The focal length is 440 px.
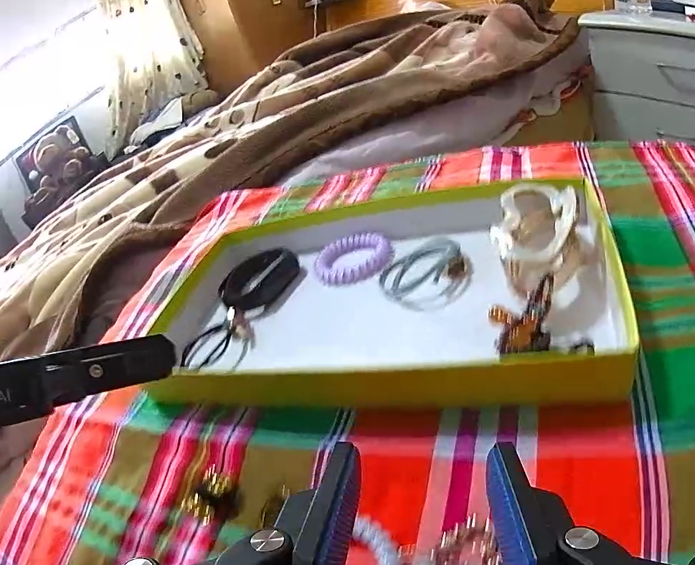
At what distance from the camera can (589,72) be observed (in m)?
0.74

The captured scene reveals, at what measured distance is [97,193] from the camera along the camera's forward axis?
1119 millimetres

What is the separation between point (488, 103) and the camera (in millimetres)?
664

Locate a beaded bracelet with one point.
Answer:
[524,330]

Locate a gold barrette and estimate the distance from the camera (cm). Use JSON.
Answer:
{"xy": [467, 549], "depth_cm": 13.4}

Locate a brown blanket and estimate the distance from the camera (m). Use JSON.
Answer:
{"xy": [280, 101], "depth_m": 1.070}

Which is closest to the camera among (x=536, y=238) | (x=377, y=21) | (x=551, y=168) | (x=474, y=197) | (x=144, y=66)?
(x=536, y=238)

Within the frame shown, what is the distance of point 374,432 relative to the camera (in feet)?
0.62

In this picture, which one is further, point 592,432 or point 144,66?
point 144,66

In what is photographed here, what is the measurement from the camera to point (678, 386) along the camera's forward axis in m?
0.15

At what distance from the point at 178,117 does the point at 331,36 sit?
4.020 ft

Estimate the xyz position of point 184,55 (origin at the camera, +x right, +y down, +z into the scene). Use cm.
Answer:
(-100.5, -136.1, 225.9)

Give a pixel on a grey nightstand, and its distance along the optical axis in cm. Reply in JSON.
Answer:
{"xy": [686, 79], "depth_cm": 56.4}

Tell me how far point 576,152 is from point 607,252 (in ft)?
0.59

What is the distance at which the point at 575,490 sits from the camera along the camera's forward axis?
5.27 inches

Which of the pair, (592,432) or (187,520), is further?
(187,520)

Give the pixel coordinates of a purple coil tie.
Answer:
(353, 255)

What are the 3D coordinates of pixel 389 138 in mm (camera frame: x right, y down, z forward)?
(56, -212, 621)

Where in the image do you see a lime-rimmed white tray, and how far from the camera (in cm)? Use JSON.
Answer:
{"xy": [395, 391], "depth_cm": 18.5}

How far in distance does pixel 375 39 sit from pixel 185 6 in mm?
1570

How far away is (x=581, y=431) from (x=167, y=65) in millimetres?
2781

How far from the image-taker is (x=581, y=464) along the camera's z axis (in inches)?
5.56

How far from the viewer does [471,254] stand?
10.58 inches
